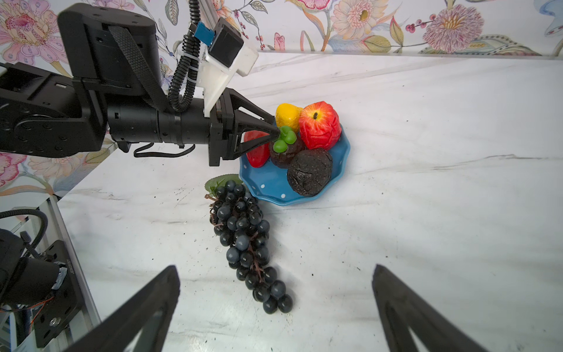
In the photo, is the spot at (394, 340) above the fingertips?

No.

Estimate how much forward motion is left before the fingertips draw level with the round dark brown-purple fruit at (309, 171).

~17.4 cm.

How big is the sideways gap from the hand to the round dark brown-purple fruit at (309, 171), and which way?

4.5 cm right.

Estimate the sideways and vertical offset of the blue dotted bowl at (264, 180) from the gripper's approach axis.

2.1 cm left / 8.5 cm down.

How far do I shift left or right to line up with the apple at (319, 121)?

6.5 cm right.

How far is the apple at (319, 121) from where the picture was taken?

~29.8 cm.

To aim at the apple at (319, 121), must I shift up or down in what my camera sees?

Up.

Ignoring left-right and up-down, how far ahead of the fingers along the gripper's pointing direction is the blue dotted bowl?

~24.2 cm.

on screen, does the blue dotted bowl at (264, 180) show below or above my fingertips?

Above.

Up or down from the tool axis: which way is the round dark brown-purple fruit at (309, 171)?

Down.

